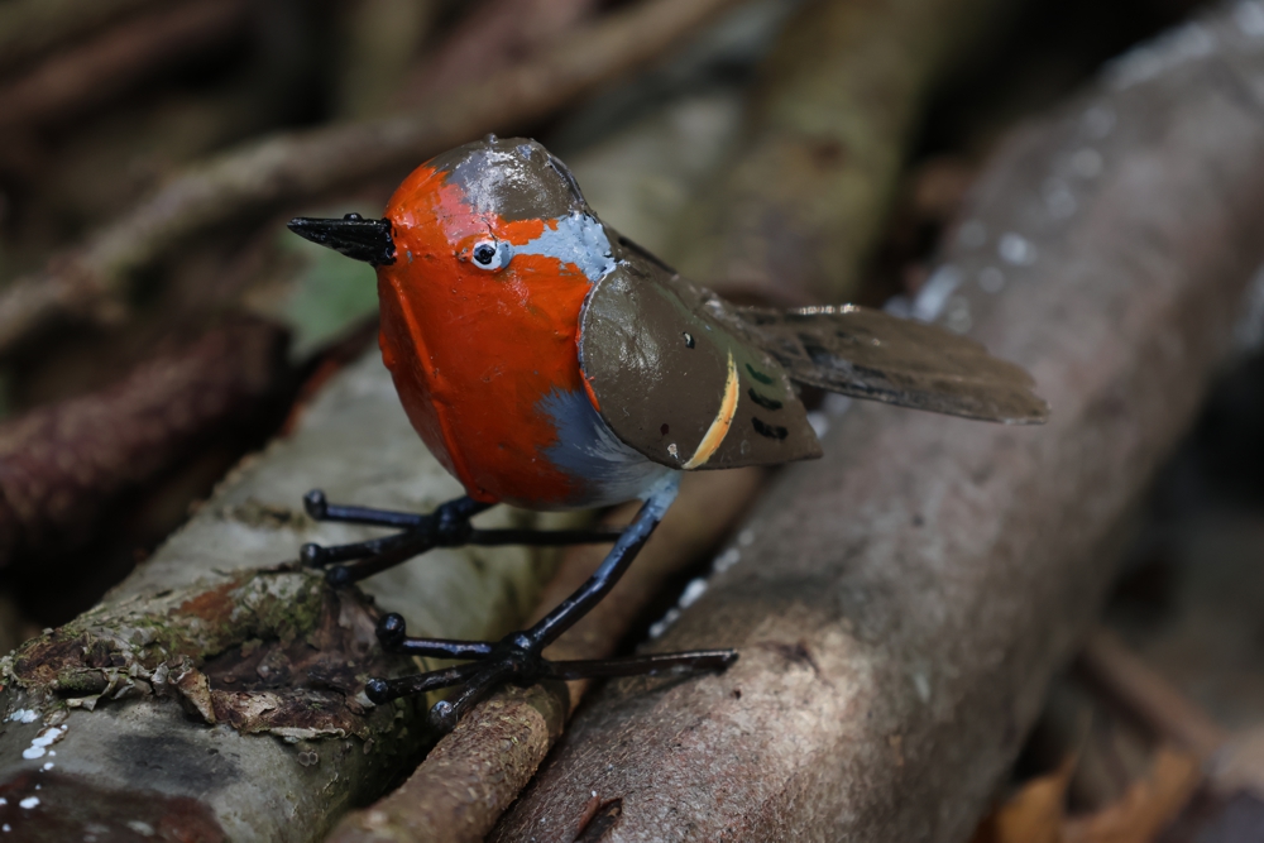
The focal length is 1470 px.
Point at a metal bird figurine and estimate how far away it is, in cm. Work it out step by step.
Location: (593, 388)
Edges: (397, 388), (1029, 382)
Size in pixels = sqrt((1029 - 397)^2 + (388 - 382)^2) = 632 px
True size ≈ 12.5 cm
Distance from the camera = focal length * true size / size in pixels = 1470 * 12.5 / 632 = 29.1 cm
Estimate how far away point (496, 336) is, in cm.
28.1
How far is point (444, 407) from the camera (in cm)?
29.0
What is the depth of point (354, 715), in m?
0.291
